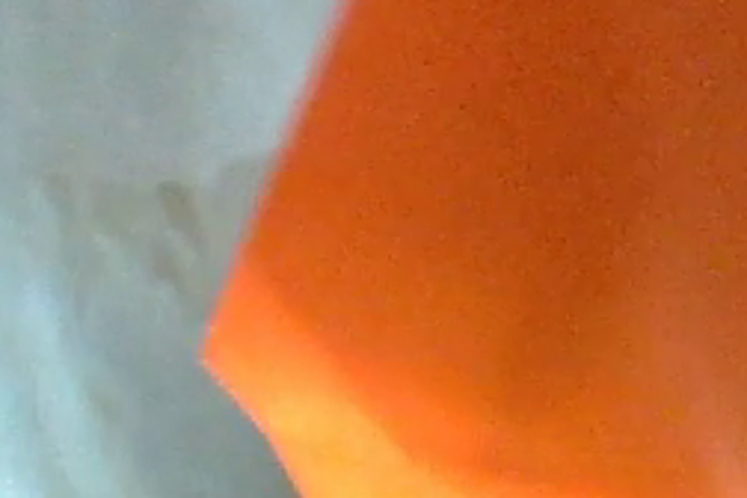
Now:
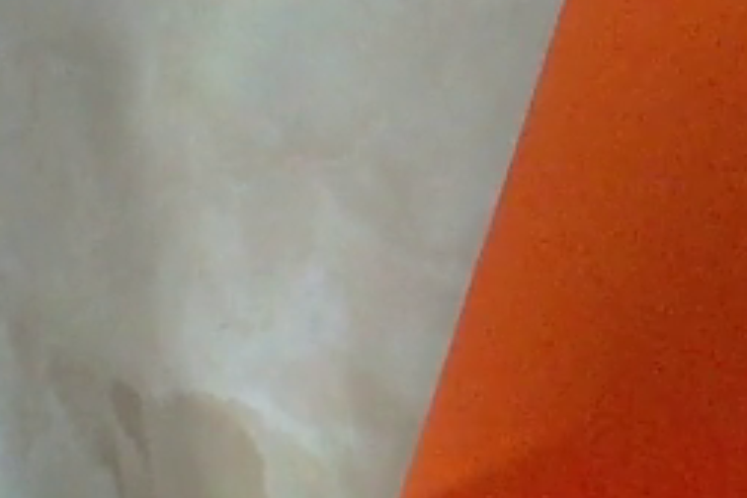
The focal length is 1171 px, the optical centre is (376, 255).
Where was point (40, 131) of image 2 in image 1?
out of view
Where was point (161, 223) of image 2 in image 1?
out of view
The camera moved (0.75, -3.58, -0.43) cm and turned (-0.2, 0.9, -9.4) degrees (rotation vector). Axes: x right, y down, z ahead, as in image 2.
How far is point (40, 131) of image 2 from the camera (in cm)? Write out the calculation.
In image 1: out of view, so can't triangulate
Estimated depth ~ 18.9 cm
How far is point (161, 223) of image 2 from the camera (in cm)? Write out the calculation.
In image 1: out of view, so can't triangulate
Estimated depth ~ 16.3 cm
